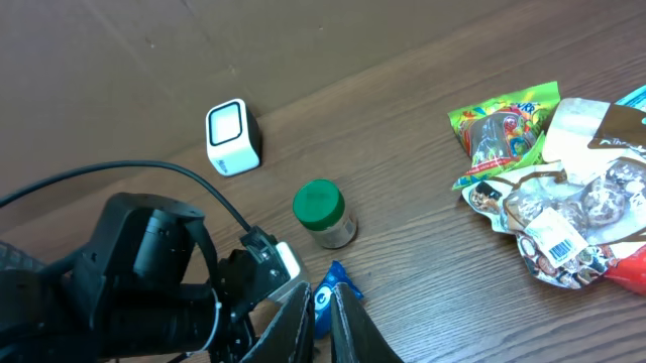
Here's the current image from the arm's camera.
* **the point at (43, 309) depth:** 7.9 inches
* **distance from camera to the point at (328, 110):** 25.8 inches
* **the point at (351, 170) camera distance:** 21.3 inches
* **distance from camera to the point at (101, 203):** 30.4 inches
